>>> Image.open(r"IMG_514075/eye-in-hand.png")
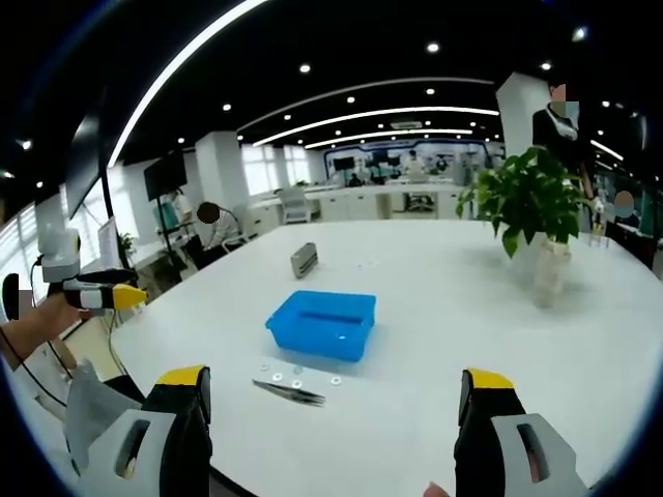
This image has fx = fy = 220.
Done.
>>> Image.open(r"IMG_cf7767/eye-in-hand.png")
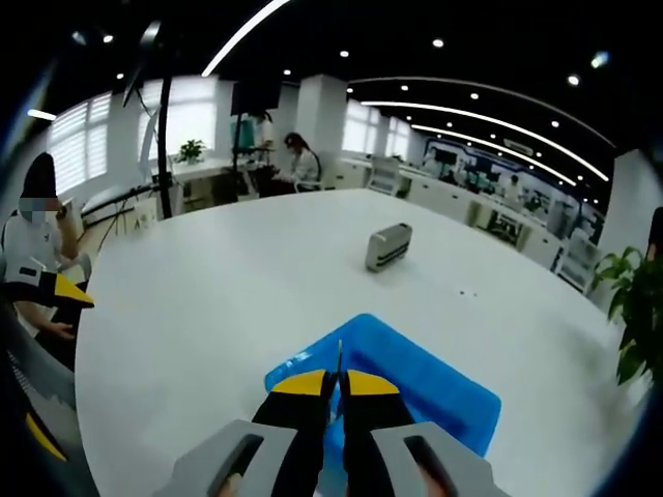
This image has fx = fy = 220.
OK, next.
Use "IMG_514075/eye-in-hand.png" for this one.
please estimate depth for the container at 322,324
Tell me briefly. 0.41 metres, roughly.
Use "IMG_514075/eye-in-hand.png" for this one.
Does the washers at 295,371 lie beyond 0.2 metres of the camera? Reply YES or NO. YES
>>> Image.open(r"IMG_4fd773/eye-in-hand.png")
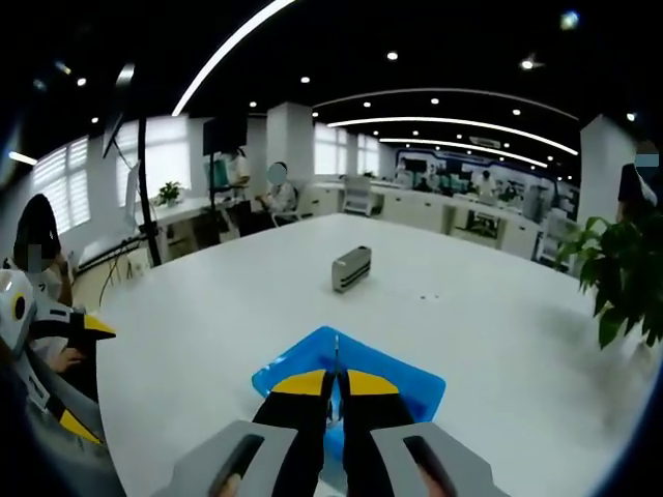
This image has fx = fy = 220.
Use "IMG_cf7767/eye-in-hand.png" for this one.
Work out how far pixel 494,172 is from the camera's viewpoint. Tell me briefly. That's 3.73 metres.
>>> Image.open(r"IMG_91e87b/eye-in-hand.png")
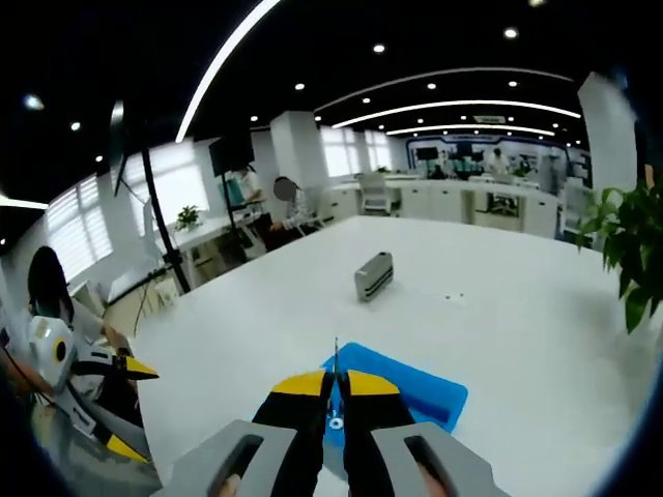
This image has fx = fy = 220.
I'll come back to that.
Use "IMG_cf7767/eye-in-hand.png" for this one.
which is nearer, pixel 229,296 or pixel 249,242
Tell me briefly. Pixel 229,296 is nearer the lens.
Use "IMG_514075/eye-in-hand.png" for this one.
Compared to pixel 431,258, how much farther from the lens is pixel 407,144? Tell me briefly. That's about 4.24 metres.
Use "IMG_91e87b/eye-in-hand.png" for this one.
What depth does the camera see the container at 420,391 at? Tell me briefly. 0.22 metres.
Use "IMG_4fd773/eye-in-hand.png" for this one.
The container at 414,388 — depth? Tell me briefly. About 0.20 metres from the camera.
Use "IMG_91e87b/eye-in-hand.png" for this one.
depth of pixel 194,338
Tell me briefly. The camera is 0.40 metres from pixel 194,338.
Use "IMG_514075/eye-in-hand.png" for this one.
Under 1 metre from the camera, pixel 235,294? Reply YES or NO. YES
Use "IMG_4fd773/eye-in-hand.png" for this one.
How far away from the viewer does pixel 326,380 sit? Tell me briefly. The camera is 0.09 metres from pixel 326,380.
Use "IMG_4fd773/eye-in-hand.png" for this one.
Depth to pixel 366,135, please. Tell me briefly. Somewhere near 5.58 metres.
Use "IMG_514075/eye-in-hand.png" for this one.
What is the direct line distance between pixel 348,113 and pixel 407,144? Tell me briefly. Around 1.80 metres, point to point.
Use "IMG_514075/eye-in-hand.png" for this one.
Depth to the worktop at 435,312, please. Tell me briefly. 0.39 metres or so.
